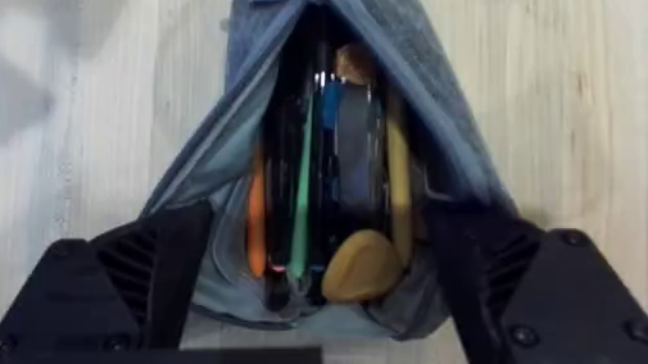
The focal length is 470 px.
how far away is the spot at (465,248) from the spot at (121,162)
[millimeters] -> I get 194 millimetres.
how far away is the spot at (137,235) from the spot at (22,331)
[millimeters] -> I get 49 millimetres.
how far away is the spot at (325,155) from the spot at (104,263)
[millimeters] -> I get 108 millimetres.
